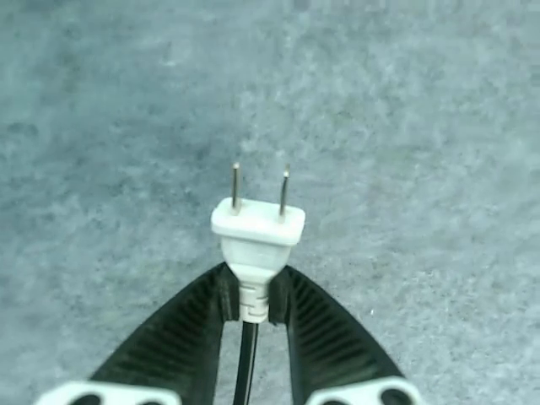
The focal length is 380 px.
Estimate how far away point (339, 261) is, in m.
0.156
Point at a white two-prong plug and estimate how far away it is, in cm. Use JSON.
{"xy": [259, 232], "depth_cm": 10.1}
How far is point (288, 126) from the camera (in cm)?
14.2
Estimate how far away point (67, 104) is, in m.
0.139
